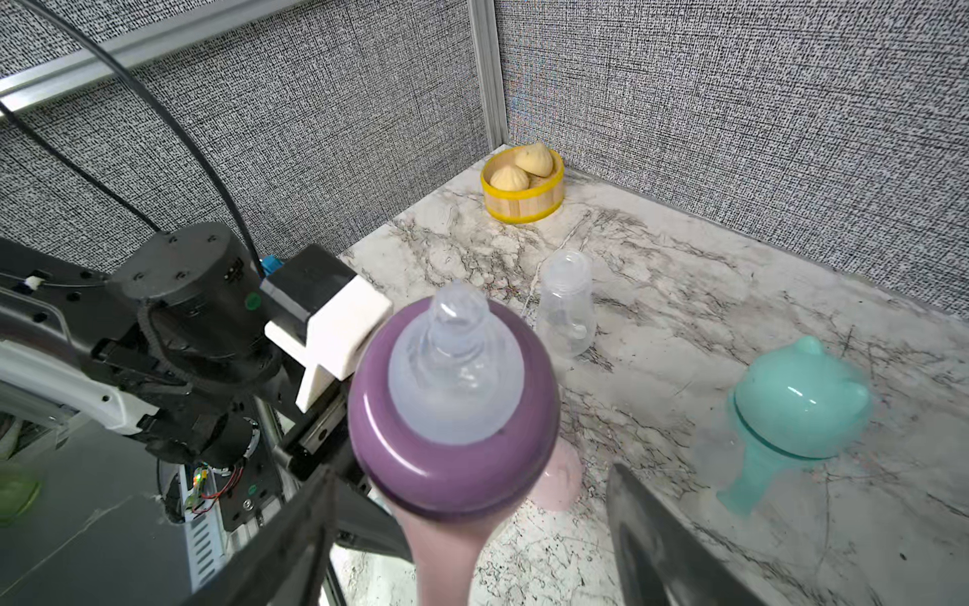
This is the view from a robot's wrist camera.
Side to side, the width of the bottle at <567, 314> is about 6.1 centimeters.
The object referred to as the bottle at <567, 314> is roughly 14.1 centimeters long.
